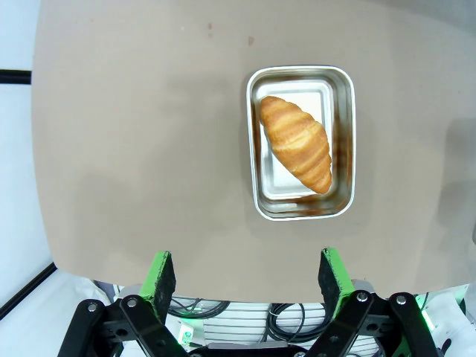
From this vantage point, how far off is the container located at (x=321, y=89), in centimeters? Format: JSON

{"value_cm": 33.4}

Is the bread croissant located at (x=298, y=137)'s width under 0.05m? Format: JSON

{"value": false}

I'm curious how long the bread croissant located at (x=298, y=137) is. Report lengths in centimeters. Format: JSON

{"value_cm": 12.0}

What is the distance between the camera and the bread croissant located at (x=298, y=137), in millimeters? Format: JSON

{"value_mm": 308}

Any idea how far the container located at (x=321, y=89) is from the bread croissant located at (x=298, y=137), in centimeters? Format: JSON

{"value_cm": 8.7}

